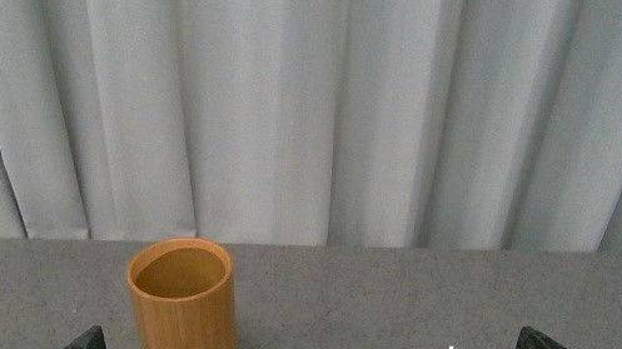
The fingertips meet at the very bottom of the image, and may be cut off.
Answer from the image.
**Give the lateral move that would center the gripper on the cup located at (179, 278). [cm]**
left by 7.7

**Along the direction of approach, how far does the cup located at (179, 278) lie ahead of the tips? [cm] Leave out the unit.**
27.4

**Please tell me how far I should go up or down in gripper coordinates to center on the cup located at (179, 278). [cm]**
down by 18.3

